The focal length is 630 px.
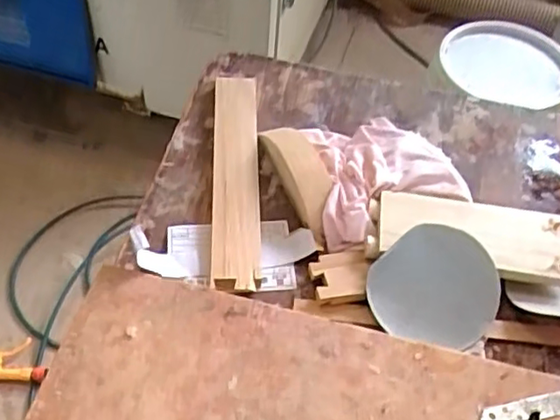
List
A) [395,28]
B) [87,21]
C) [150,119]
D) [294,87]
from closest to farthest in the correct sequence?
[294,87], [87,21], [150,119], [395,28]

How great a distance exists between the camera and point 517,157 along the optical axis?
731mm

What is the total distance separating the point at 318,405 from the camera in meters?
0.505

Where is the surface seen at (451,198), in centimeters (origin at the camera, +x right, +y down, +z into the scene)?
(16.9, -1.2, 62.8)

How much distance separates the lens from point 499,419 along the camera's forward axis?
1.664 feet

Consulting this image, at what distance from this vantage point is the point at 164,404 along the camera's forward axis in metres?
0.499

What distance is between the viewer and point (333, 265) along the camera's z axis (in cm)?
59.9

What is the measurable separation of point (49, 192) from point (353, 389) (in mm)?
1265

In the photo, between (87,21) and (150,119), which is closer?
(87,21)

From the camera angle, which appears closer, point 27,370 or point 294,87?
point 294,87

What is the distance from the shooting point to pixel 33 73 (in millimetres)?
1568

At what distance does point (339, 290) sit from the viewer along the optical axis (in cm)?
58.3

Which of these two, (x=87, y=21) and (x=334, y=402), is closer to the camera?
(x=334, y=402)

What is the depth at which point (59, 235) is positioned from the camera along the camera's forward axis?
143.5 centimetres

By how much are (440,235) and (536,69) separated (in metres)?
1.028

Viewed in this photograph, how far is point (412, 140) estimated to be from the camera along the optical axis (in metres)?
0.689

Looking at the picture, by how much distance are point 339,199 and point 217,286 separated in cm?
15.0

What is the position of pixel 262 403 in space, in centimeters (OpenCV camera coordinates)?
(-1.4, 15.5, 50.3)

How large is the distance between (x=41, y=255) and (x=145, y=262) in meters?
0.938

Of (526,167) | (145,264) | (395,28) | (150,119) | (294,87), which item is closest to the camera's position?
(145,264)

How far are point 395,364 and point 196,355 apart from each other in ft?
0.548

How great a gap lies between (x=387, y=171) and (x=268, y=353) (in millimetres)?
226

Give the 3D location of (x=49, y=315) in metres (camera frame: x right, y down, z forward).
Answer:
(-0.493, 0.226, 1.336)
